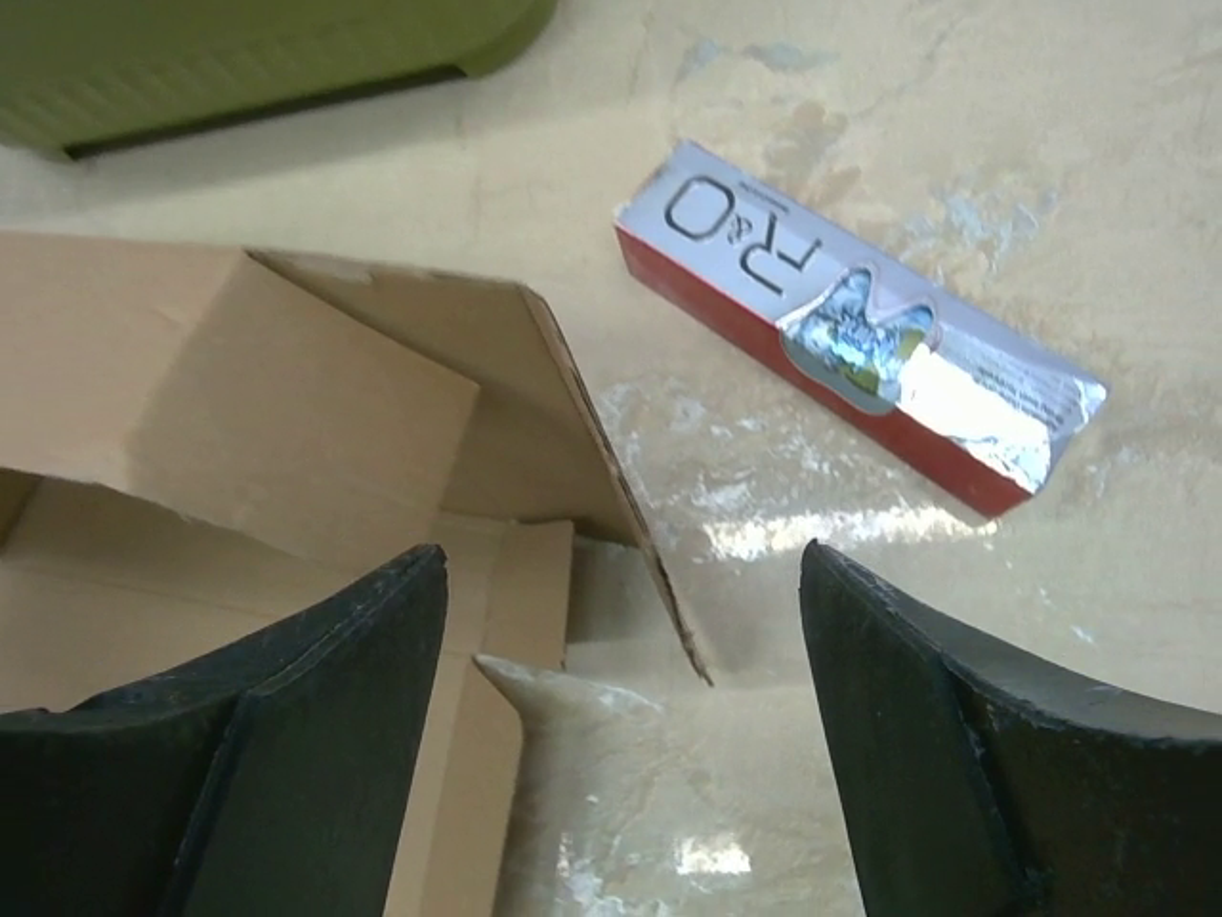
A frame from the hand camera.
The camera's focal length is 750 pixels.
From the look of it, the box at column 982, row 409 is twenty-five centimetres from the camera.
The box at column 982, row 409 is approximately six centimetres in width.
Along its longest axis, the box at column 982, row 409 measures eighteen centimetres.
